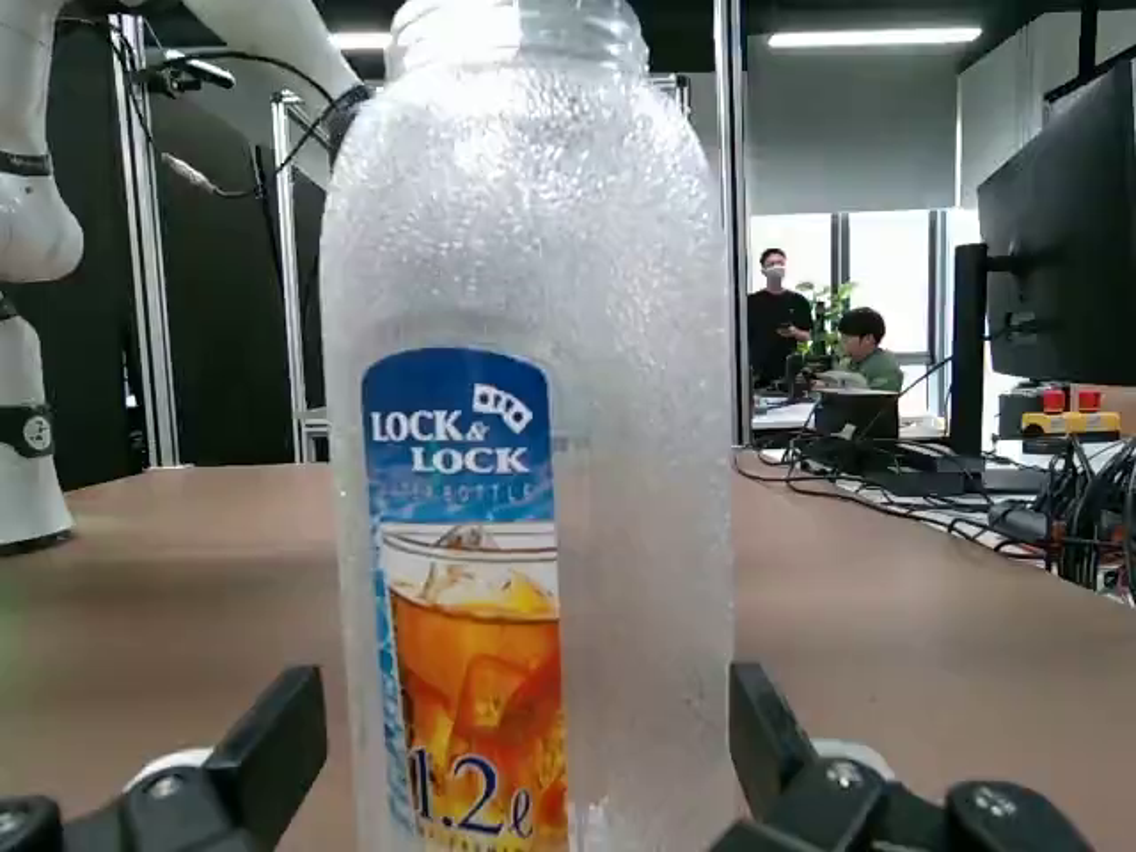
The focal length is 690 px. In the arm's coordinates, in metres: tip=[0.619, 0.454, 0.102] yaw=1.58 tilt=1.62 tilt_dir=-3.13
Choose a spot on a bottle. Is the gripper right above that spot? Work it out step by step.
Bottle: pixel (526, 347)
Where the gripper would land: below the picture
Gap right in the picture: about 0.003 m
Gap up in the picture: about -0.034 m (measured in the arm's xy plane; from this camera angle, the point appears above the landing spot)
Picture right, in the arm's axes = (cos(yaw), sin(yaw)) = (cos(1.58), sin(1.58)) = (-0.009, 1.000)
Picture up, in the arm's axes = (-sin(yaw), cos(yaw)) = (-1.000, -0.009)
Move = gap right * picture right + gap up * picture up = 0.003 * (-0.009, 1.000) + (-0.034) * (-1.000, -0.009) = (0.034, 0.003) m
New position = tip + move = (0.619, 0.454) + (0.034, 0.003) = (0.653, 0.457) m
Length of the move = sqrt(0.034^2 + 0.003^2) = 0.034 m
Lined up (within 0.02 m)? 0.034 >= 0.02, so no
